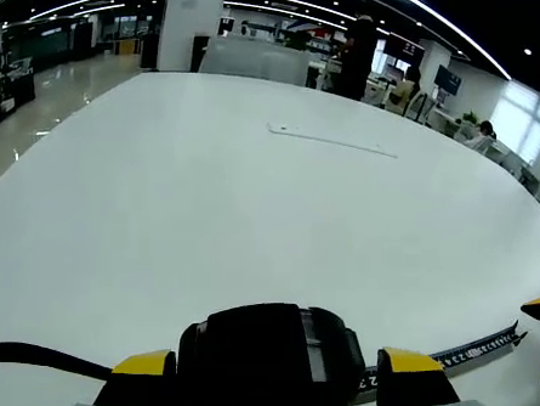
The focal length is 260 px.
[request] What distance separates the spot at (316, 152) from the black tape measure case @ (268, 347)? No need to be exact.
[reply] 0.38 meters
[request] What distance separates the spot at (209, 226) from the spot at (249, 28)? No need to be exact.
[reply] 6.21 meters
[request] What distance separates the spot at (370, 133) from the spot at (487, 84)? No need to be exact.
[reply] 6.23 meters
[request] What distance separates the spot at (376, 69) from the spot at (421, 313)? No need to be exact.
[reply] 4.49 meters
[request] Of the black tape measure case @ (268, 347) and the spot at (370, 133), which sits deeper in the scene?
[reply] the spot at (370, 133)
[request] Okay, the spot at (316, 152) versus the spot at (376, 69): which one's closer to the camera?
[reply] the spot at (316, 152)
